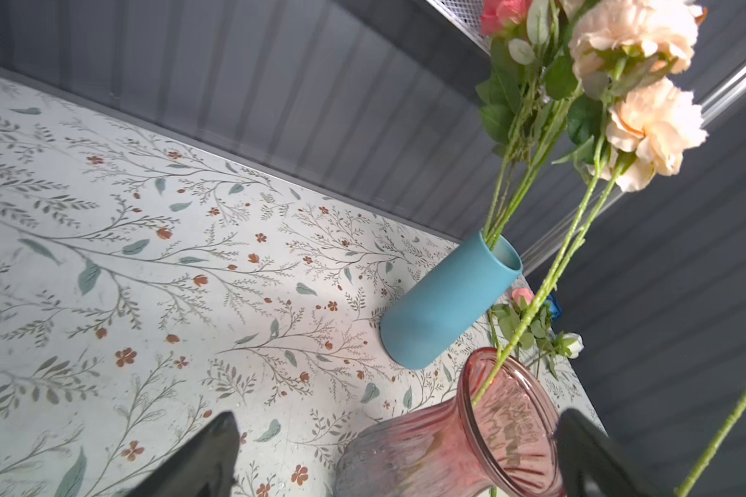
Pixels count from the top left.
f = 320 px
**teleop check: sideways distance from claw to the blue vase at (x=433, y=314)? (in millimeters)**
I'd say 48 millimeters to the right.

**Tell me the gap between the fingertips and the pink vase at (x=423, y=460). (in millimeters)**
My estimate: 201 millimeters.

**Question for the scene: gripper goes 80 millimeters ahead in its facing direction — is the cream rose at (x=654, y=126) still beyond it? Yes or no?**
yes

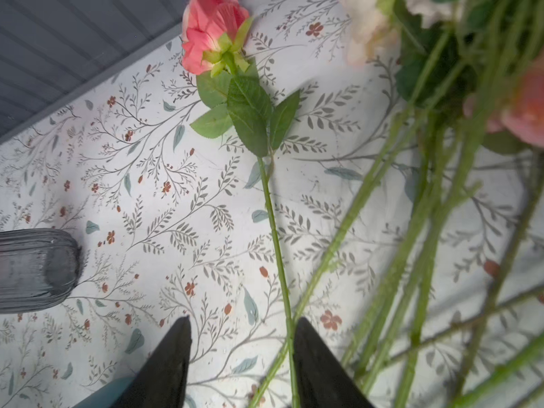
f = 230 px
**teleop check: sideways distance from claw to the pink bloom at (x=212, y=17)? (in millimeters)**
I'd say 32 millimeters to the left.

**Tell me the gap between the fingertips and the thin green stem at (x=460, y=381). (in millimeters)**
My estimate: 154 millimeters.

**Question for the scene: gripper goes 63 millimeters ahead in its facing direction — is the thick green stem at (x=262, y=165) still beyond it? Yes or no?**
yes

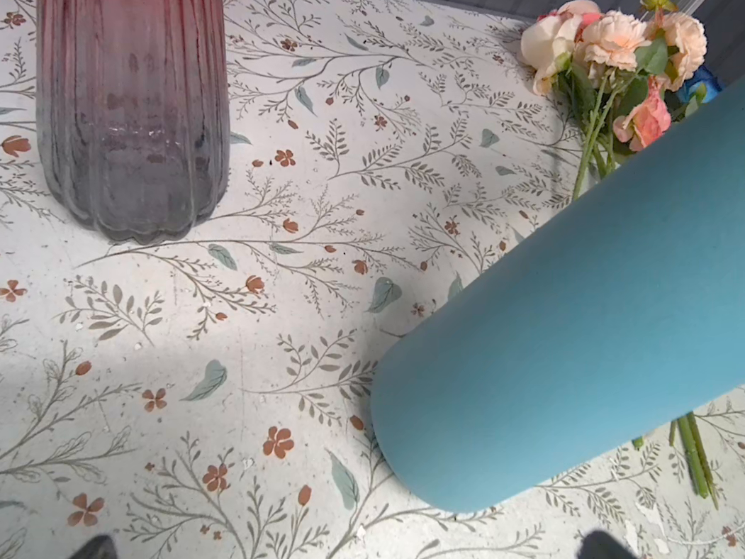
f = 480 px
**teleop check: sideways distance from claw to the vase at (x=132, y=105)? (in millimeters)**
I'd say 96 millimeters to the left.

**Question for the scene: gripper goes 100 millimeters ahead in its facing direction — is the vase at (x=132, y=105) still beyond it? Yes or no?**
yes

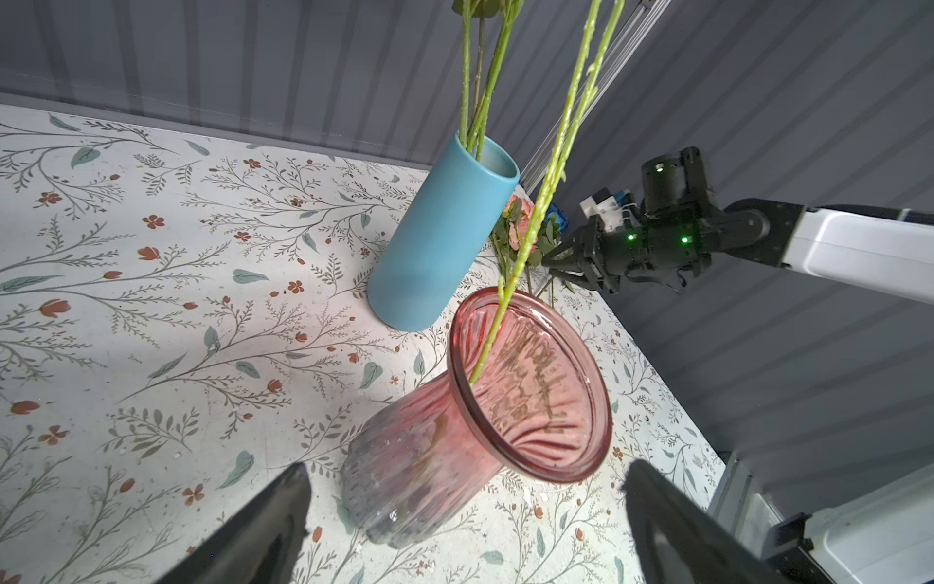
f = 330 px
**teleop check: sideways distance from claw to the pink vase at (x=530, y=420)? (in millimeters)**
I'd say 38 millimeters to the right.

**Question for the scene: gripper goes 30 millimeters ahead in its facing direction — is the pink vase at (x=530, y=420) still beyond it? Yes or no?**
yes

